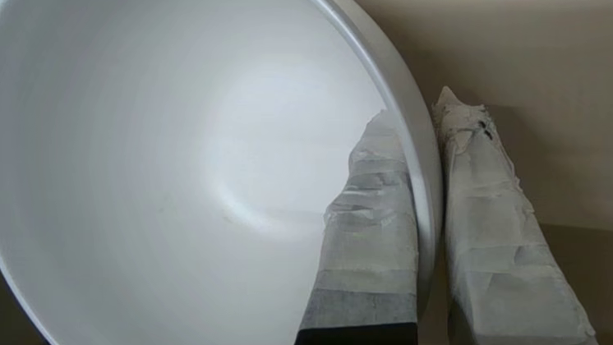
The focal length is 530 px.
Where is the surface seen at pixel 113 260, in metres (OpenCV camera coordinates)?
(-0.055, 0.026, 0.166)

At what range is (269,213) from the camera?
17.9 centimetres

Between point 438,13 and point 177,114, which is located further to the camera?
point 177,114

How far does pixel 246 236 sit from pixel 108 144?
5.0 cm

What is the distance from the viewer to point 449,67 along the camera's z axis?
0.144 meters

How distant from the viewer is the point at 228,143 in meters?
0.178

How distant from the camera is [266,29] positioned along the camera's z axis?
0.155 meters

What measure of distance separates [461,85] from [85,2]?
3.93 inches

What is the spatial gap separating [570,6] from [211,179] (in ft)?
0.393

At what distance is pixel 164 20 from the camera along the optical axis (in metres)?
0.152

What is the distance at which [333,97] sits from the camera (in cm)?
16.0

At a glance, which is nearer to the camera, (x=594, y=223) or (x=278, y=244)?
(x=594, y=223)

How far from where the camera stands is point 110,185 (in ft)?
0.549

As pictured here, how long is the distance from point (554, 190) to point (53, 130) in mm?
140

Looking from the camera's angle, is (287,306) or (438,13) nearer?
(438,13)

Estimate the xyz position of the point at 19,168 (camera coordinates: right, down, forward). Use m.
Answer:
(-0.076, -0.001, 0.155)

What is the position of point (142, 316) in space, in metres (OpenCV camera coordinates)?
(-0.047, 0.042, 0.166)

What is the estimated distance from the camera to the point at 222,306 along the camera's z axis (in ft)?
0.554

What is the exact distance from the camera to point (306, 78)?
161 mm

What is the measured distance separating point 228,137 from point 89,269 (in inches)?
2.17
